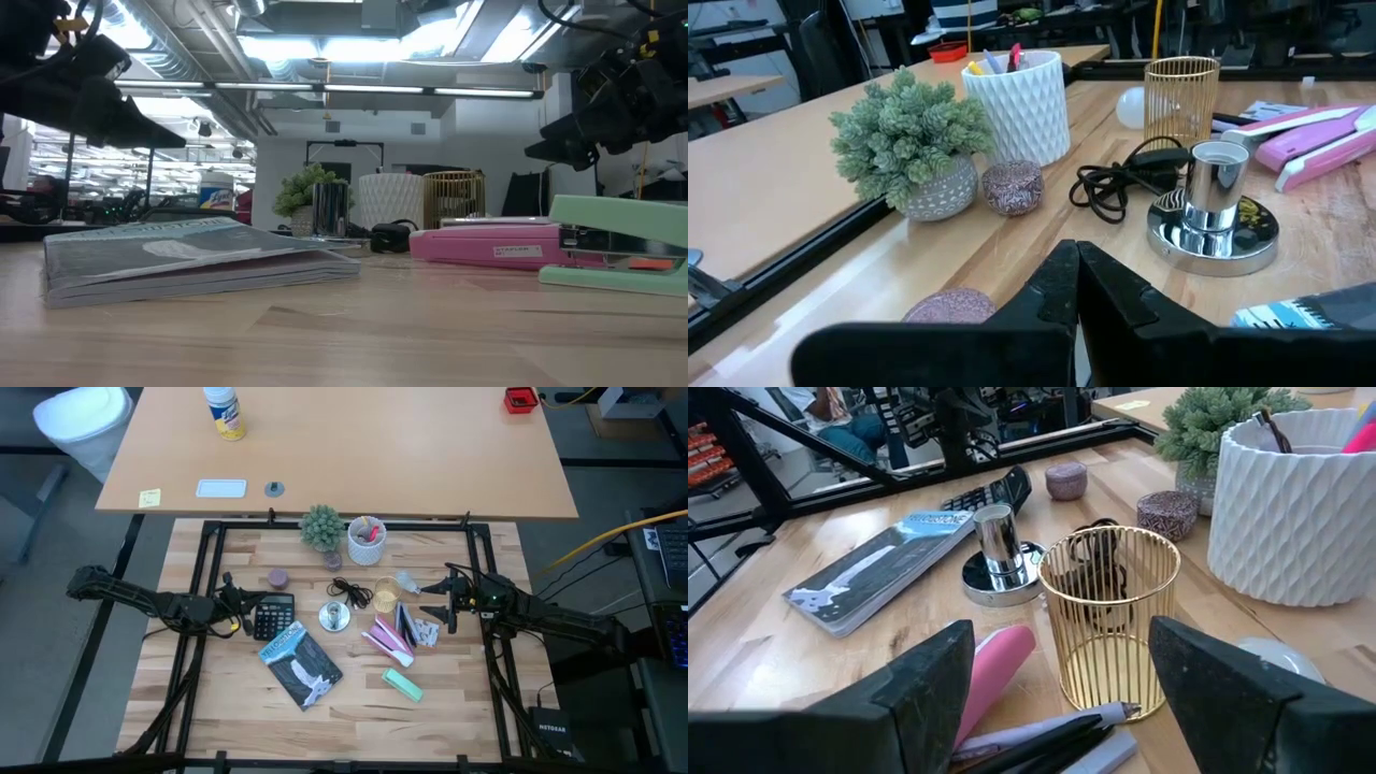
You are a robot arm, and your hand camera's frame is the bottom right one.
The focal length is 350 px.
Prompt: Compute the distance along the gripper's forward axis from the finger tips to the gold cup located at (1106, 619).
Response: approximately 7.3 cm

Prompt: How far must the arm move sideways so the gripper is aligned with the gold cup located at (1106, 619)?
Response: 3.0 cm to the right

